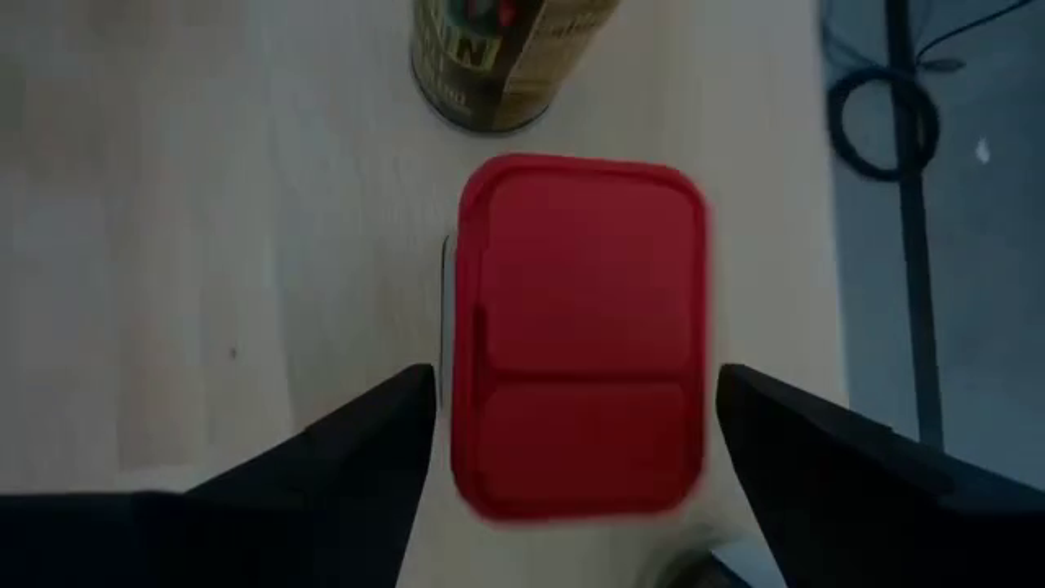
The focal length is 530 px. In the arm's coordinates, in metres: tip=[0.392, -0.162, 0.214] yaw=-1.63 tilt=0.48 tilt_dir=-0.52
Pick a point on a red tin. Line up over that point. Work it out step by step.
Red tin: at (582, 327)
Where the gripper would land: (579, 387)
Gap right in the image ≈ -0.005 m
Gap up in the image ≈ 0.013 m
Image right, in the arm's axes = (cos(yaw), sin(yaw)) = (cos(-1.63), sin(-1.63)) = (-0.059, -0.998)
Image up, in the arm's axes = (-sin(yaw), cos(yaw)) = (0.998, -0.059)
Move = gap right · image right + gap up · image up = -0.005 · (-0.059, -0.998) + 0.013 · (0.998, -0.059) = (0.013, 0.004) m
Target = tip + move = (0.392, -0.162) + (0.013, 0.004) = (0.405, -0.158) m
Length of the move = √(0.013² + 0.004²) = 0.014 m
Lined up before moving (within 0.02 m)? 0.014 < 0.02, so yes
